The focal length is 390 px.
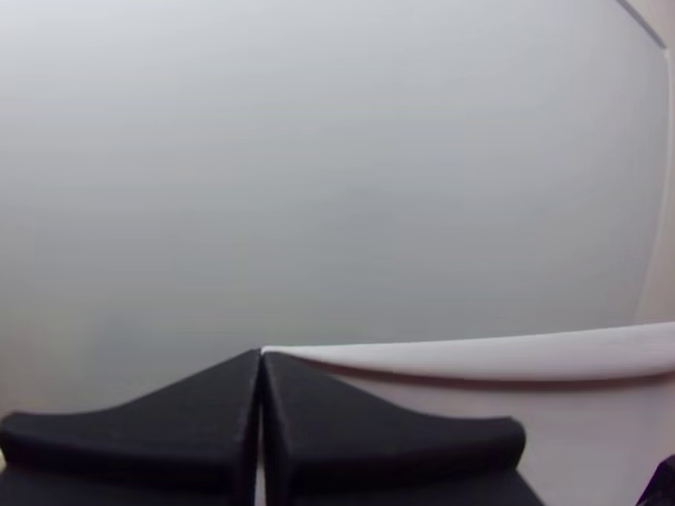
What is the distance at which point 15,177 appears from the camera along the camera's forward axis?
17.89 inches

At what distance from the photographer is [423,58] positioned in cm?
51.8

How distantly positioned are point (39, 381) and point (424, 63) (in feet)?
2.824

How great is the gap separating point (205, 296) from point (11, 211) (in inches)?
14.50

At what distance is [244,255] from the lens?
0.553 meters

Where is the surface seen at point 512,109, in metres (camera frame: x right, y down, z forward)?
(0.294, -0.229, 0.555)

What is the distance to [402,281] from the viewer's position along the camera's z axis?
0.590 metres

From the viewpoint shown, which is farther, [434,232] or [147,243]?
[434,232]

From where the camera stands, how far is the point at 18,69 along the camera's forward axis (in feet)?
1.353

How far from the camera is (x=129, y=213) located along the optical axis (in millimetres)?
509

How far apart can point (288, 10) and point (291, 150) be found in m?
0.211

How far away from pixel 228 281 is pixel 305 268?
0.115 meters

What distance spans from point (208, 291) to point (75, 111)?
35.4cm

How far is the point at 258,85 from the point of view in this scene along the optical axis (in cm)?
49.1

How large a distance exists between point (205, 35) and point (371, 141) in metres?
0.283

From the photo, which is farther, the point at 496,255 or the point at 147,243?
the point at 496,255

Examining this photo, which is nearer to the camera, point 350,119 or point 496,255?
point 350,119

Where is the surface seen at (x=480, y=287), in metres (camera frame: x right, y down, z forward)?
(0.243, 0.055, 0.617)

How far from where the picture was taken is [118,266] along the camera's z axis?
1.715 feet

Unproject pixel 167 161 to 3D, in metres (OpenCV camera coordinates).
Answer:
(-0.240, -0.134, 0.506)

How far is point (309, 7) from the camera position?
47.8 cm
